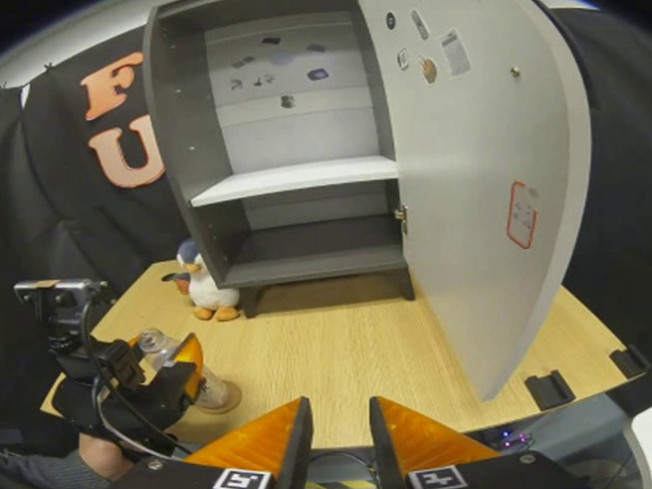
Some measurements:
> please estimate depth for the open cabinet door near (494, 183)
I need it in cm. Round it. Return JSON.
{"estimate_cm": 22}
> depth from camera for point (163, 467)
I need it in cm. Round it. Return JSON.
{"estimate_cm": 6}
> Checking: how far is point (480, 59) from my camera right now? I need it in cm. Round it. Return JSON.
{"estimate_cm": 17}
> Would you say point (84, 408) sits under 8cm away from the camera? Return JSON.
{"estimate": false}
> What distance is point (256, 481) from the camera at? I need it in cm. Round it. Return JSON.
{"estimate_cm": 6}
